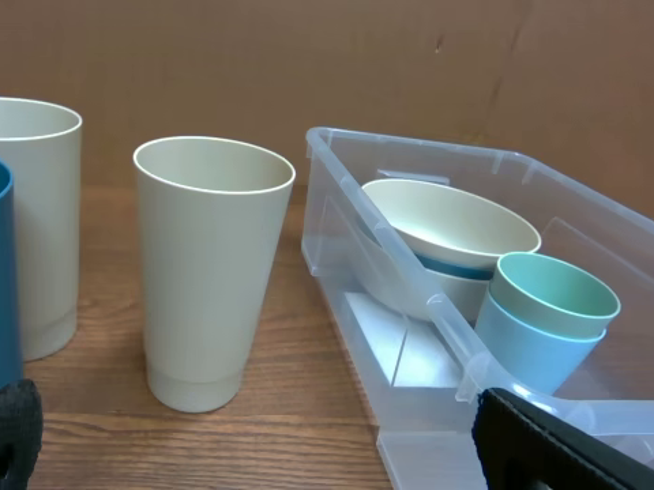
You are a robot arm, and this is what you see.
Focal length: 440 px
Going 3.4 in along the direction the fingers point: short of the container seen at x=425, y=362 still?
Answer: Yes
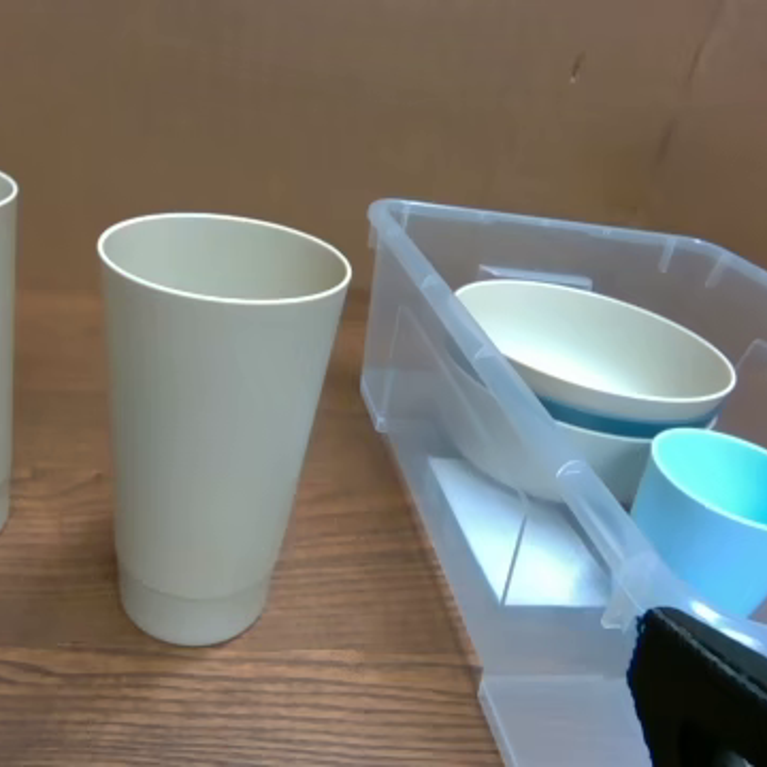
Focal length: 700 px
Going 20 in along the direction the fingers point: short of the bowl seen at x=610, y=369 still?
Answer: No
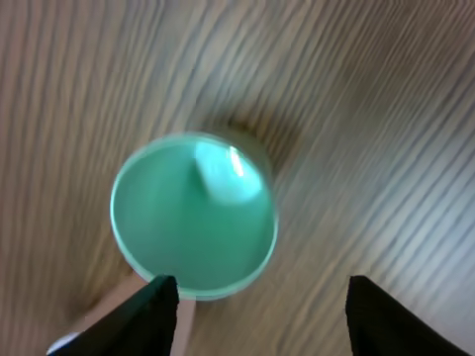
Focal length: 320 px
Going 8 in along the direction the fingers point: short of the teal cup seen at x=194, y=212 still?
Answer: No
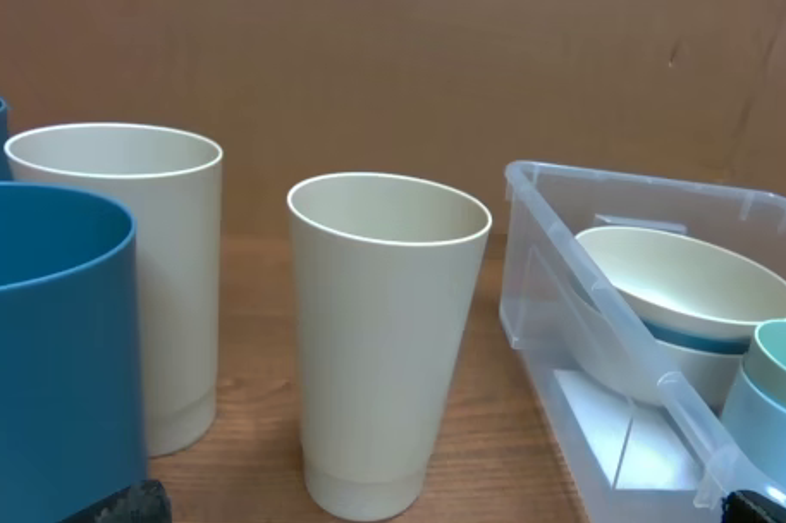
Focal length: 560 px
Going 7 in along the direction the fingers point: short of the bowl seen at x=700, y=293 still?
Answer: Yes
